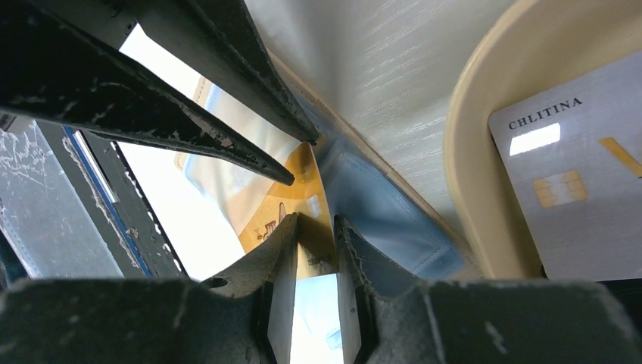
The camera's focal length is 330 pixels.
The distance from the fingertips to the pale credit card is 9.7 centimetres.
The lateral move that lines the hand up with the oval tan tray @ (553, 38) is 6.4 centimetres right.
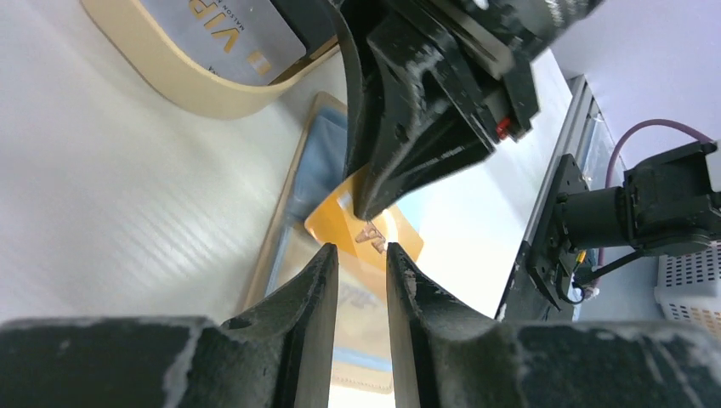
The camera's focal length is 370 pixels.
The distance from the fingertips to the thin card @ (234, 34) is 12.5 centimetres.
